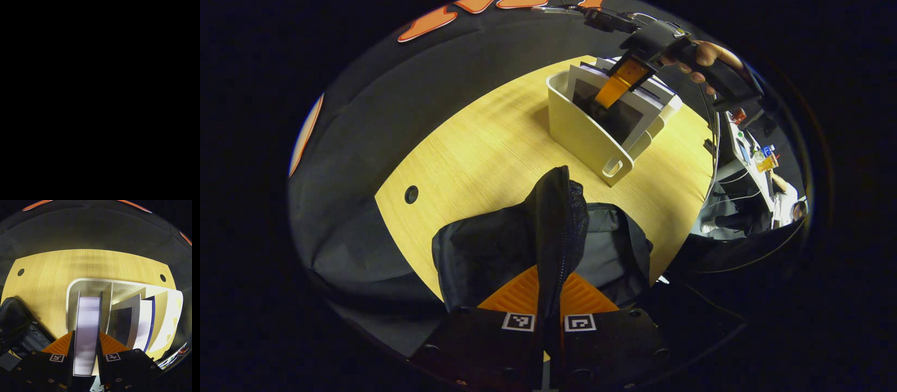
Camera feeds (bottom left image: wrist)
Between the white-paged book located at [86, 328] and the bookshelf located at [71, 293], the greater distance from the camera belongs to the bookshelf.
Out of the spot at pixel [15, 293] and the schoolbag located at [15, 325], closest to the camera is the schoolbag located at [15, 325].
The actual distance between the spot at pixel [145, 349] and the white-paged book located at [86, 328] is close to 11 cm.
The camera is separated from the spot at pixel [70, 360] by 7 cm.
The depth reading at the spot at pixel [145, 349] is 10 cm.
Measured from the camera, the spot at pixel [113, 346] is 9 cm away.
